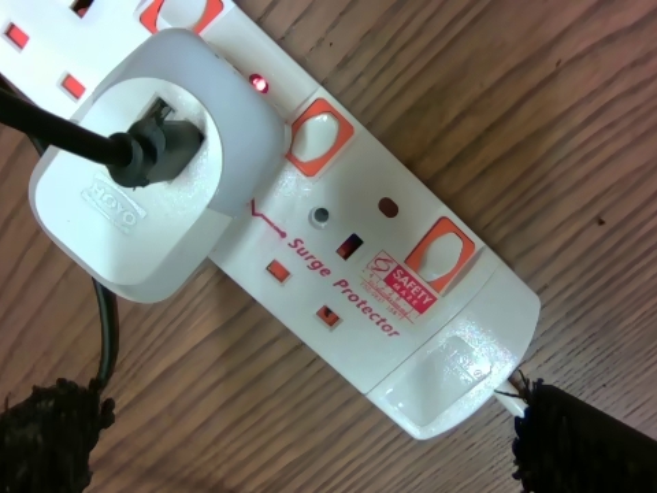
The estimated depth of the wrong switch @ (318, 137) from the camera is 13.3 centimeters.
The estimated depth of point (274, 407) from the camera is 18.6 centimeters.
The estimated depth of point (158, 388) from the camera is 18.7 centimeters.
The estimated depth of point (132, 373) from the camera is 18.6 centimeters.
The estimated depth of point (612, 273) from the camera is 16.3 centimeters.
